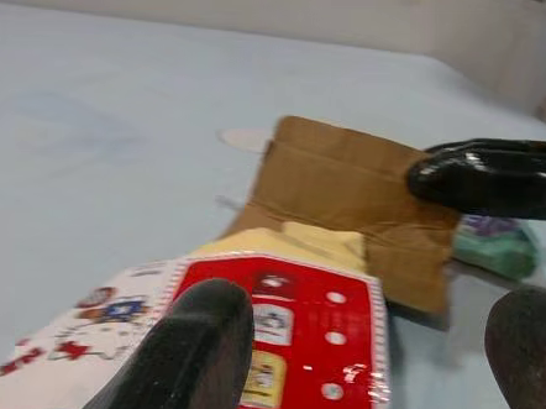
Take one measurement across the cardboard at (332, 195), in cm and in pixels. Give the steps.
Real size ~ 10.5 cm
Edge pixels: (261, 165), (451, 245)
Size in pixels = sqrt((451 - 261)**2 + (245 - 165)**2) = 206 px
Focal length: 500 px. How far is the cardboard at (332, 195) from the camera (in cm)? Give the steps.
Distance from the camera = focal length * real size / size in pixels = 500 * 10.5 / 206 = 25.5 cm
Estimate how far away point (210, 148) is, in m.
0.34
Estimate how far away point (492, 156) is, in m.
0.23
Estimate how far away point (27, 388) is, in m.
0.14
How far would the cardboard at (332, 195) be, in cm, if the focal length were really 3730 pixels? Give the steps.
Distance from the camera = focal length * real size / size in pixels = 3730 * 10.5 / 206 = 190.1 cm
